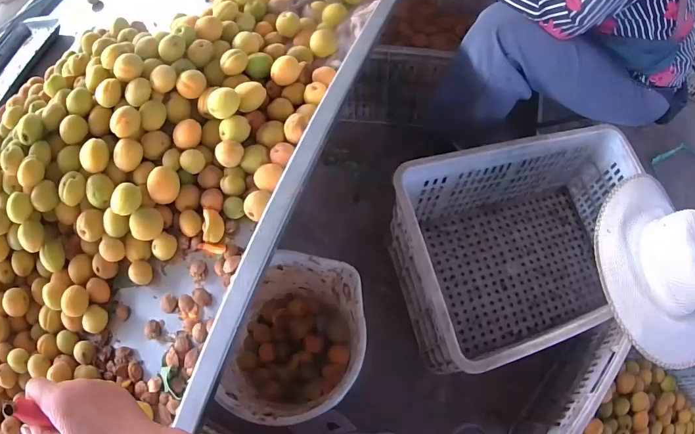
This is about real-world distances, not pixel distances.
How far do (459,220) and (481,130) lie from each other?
24.7 centimetres

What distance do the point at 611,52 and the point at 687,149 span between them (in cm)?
85.9

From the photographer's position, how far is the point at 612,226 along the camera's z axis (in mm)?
631

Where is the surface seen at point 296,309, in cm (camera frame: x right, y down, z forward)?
(-10.1, 18.2, 77.9)

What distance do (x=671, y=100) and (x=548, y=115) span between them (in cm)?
42.0

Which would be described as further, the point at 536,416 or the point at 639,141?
the point at 639,141

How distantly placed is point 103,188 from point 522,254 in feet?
2.824

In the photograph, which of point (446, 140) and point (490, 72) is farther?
point (446, 140)

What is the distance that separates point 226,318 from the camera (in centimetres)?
40.1

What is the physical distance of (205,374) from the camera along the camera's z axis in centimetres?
37.5

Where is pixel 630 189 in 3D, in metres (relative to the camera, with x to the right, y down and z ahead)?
(0.556, -0.060, 0.655)

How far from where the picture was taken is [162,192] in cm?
46.0

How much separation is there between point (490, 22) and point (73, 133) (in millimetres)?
647

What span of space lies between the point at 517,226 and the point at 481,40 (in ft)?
1.617

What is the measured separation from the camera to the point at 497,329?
32.59 inches

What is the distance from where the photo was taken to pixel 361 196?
3.150ft

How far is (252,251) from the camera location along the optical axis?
42.9 centimetres

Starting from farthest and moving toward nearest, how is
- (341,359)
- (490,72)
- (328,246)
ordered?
(328,246) > (341,359) > (490,72)

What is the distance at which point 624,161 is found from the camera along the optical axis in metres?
0.728

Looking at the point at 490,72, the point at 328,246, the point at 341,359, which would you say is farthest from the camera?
the point at 328,246

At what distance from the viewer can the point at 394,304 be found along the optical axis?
0.848 metres

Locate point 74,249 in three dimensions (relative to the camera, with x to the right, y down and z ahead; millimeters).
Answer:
(-378, 42, 466)

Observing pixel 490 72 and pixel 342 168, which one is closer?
pixel 490 72
